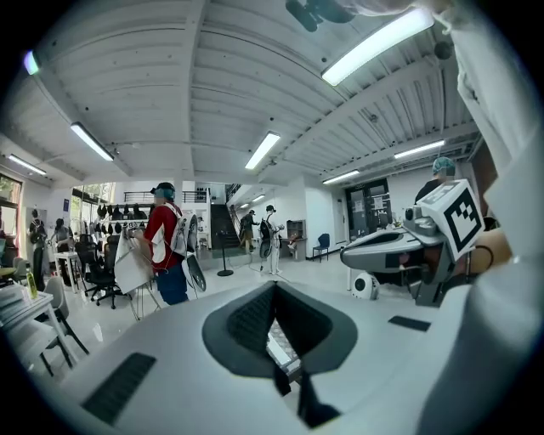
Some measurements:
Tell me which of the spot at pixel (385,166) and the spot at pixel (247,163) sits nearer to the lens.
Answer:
The spot at pixel (247,163)
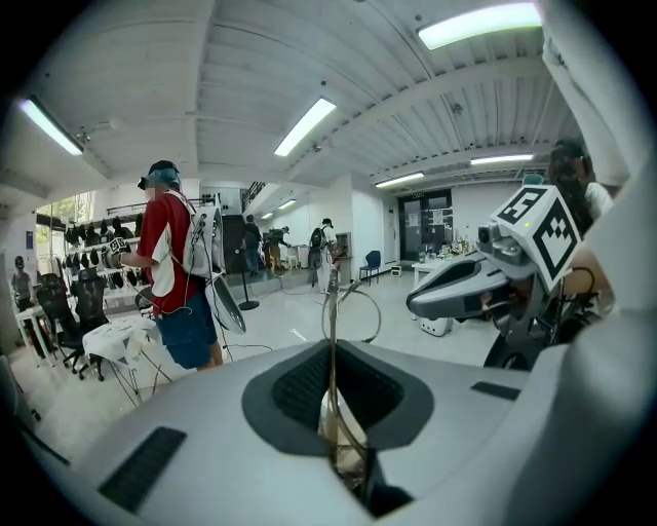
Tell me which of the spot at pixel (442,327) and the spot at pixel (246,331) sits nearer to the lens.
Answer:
The spot at pixel (442,327)
